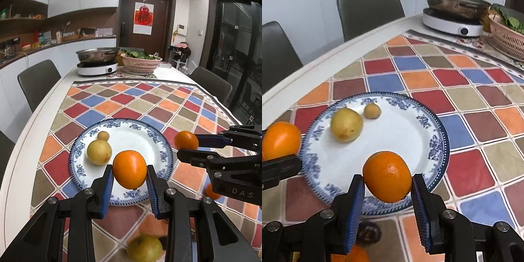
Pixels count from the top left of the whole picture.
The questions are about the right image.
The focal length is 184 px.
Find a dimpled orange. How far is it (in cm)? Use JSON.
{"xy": [387, 176], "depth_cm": 11.1}
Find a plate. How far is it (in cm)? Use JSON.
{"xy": [415, 133], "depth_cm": 28.0}
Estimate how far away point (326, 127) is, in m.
0.287
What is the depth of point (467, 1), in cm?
44.1
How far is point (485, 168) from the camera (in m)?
0.240
